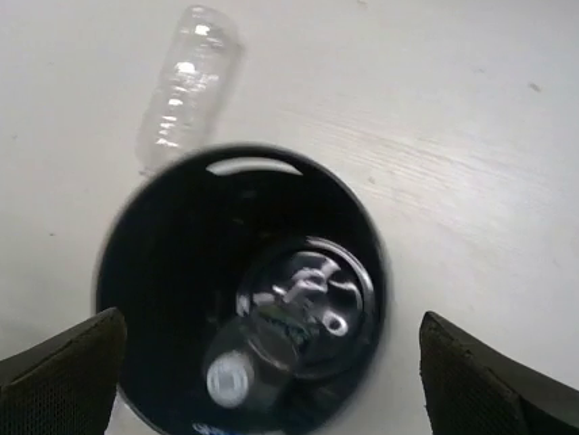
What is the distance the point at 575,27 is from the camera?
1.819 feet

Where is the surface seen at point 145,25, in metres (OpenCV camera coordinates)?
(-0.176, -0.234, 0.670)

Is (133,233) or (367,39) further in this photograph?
(367,39)

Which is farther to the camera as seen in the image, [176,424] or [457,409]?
[176,424]

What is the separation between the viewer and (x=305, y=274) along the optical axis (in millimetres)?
524

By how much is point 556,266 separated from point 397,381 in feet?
0.632

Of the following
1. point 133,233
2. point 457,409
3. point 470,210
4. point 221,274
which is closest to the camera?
point 457,409

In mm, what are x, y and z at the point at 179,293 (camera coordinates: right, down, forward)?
(-87, 60, 418)

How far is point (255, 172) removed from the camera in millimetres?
381

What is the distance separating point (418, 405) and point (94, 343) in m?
0.457

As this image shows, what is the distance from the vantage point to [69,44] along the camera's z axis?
0.691 metres

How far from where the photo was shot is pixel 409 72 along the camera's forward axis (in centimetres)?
58.3

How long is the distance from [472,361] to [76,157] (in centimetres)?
63.6

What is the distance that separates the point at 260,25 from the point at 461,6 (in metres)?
0.224

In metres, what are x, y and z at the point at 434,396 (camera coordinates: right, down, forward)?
(0.036, 0.044, 0.127)

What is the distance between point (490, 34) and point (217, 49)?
0.305 metres

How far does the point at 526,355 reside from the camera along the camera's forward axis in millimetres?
499

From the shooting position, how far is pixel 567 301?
0.502 meters

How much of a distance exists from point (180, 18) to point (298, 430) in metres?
0.528

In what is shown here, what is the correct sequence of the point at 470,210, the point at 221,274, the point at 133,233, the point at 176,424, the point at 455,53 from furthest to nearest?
the point at 455,53 → the point at 470,210 → the point at 221,274 → the point at 133,233 → the point at 176,424

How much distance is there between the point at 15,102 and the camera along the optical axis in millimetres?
693

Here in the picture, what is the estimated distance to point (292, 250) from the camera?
52.4 cm
